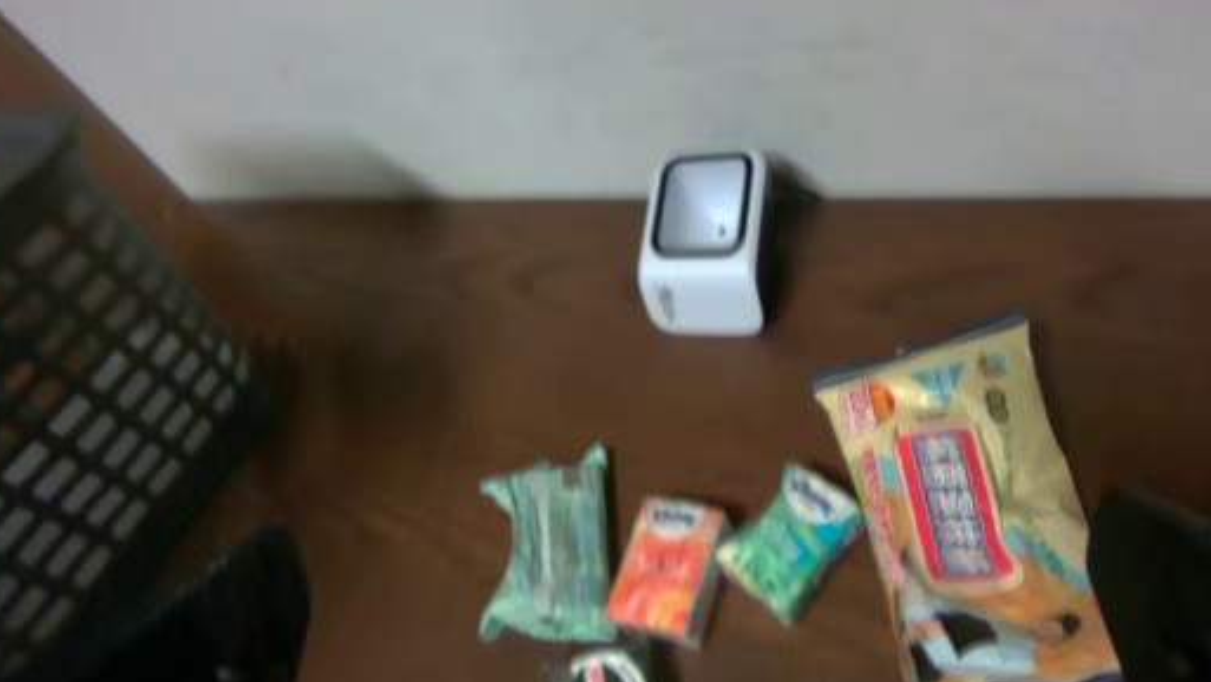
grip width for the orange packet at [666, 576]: 2.2 inches
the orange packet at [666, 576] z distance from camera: 16.7 inches
